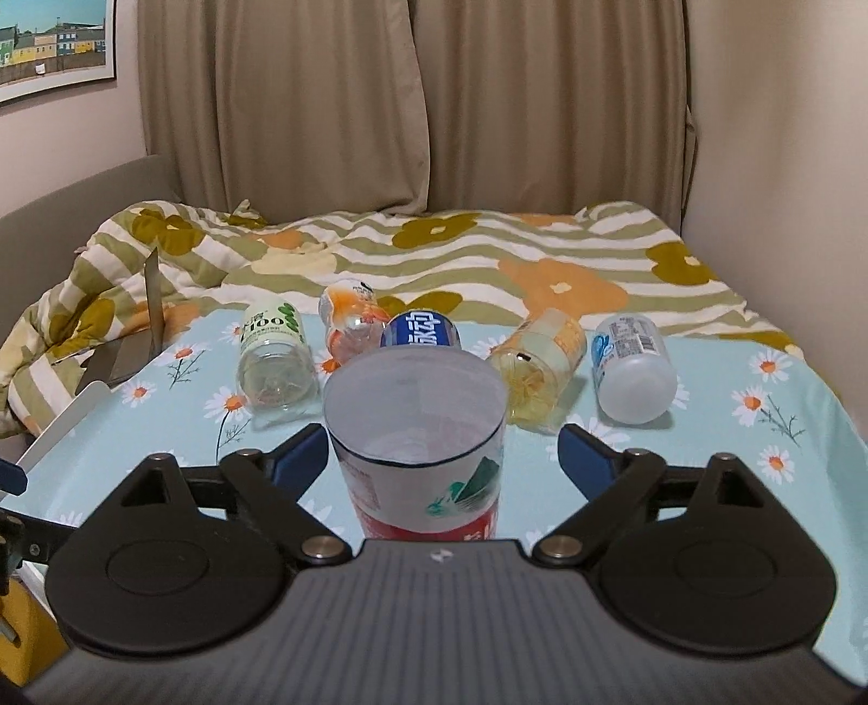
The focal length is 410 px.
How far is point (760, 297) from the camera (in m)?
0.811
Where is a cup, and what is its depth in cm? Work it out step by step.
Pixel: (414, 417)
Endpoints: (331, 440), (503, 445)
Apparent size = √((503 - 331)² + (445 - 440)²) = 172 px
Real size ≈ 4.8 cm
Depth = focal length × real size / apparent size = 410 × 4.8 / 172 = 11.4 cm
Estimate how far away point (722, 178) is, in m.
0.950
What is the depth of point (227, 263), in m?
0.982
